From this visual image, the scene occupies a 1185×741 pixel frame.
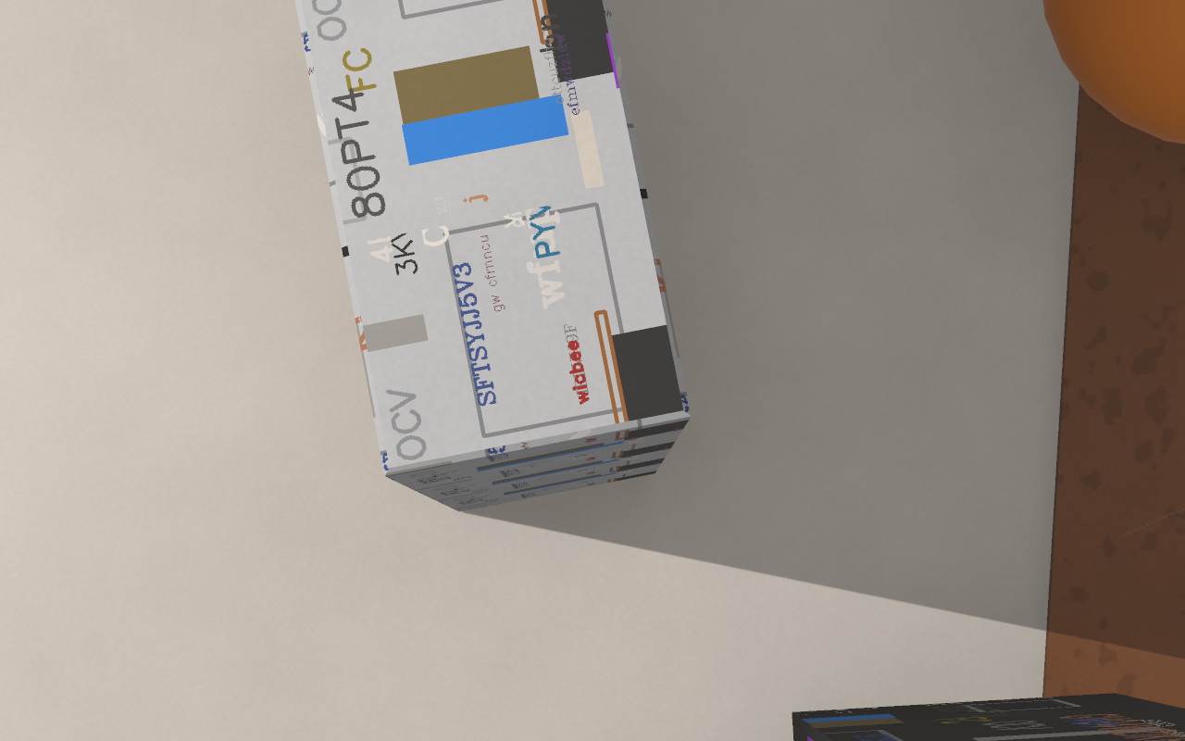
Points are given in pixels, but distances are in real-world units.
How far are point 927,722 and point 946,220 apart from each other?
106 millimetres

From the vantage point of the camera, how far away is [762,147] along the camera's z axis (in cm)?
48.0

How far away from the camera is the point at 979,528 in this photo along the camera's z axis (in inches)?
18.70

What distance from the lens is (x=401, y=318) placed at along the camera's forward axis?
0.996 feet

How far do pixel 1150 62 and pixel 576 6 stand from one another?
15.9 cm

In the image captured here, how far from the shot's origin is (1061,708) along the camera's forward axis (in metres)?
0.434

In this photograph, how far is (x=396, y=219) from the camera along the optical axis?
304 mm

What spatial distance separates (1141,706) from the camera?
427 mm

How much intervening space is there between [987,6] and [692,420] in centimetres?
9.5

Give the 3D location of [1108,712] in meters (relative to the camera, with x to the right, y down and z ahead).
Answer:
(0.083, 0.055, 0.415)

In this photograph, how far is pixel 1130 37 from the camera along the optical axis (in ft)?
1.421

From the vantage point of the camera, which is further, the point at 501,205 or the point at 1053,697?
the point at 1053,697

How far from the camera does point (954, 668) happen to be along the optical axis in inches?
18.62

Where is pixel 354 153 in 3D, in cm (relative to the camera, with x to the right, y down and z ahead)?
(-2.8, -2.6, 30.5)

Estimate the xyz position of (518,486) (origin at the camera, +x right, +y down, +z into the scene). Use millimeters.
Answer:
(-12, 19, 412)

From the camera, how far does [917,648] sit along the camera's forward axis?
0.473m

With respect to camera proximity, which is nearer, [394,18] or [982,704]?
[394,18]

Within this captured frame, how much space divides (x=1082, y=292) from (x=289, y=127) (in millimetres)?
150

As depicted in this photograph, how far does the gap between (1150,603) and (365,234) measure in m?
0.219

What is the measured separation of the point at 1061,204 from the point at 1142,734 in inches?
5.57

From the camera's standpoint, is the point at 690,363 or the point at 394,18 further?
the point at 690,363
